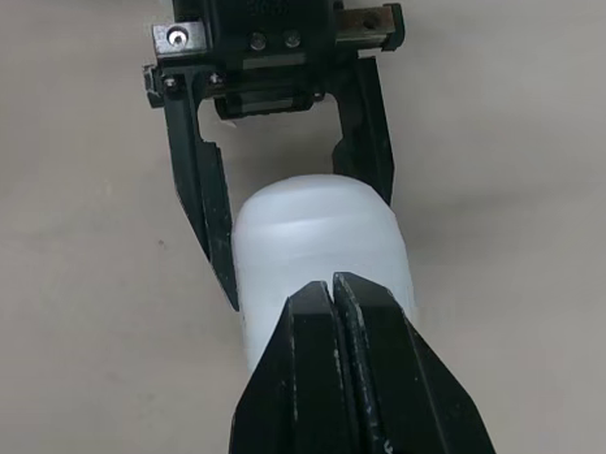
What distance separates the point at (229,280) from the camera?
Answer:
0.153 metres
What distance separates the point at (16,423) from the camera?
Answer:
0.201 metres
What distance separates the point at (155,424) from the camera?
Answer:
0.207 metres
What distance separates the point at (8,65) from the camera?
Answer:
0.213 metres
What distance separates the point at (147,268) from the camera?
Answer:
0.212 metres
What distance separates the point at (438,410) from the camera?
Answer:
0.062 metres
